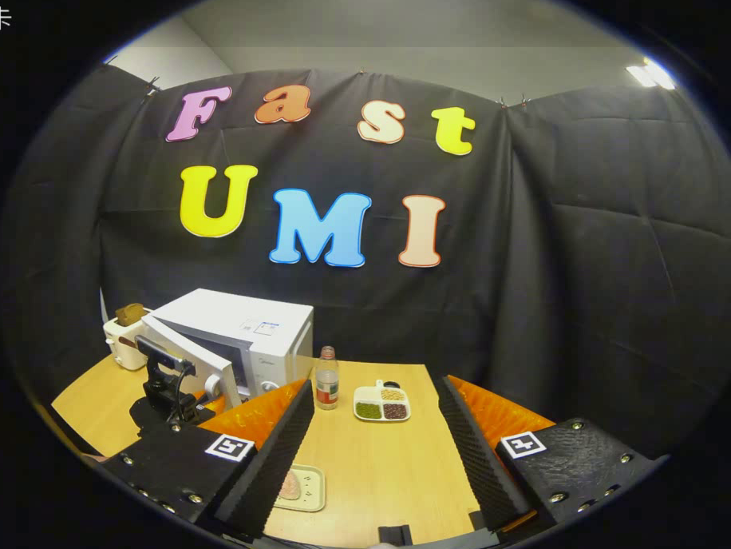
### Give me the depth of the point at <524, 293>. [millimeters]
Somewhere near 723mm.

### For the log: distance between the point at <349, 172> and the point at <554, 125>, in millimeters?
Around 779mm.

### depth of the point at <298, 328>
[millimeters]
Roughly 586mm from the viewpoint.

### The point at <367, 364>: more than 410mm from the lens or not? Reply YES or NO.
YES.

### What depth would a depth sensor at the camera report for the point at <554, 125>, in millimeters?
It's 551mm away.

### How far back from the lens is the point at <349, 172>, in millimeters?
831mm, roughly.

### Depth reading at the point at <515, 334>, in millimeters?
731mm from the camera.

### What's the distance from my viewpoint to the point at <484, 120>, in millimeters?
Somewhere near 810mm.

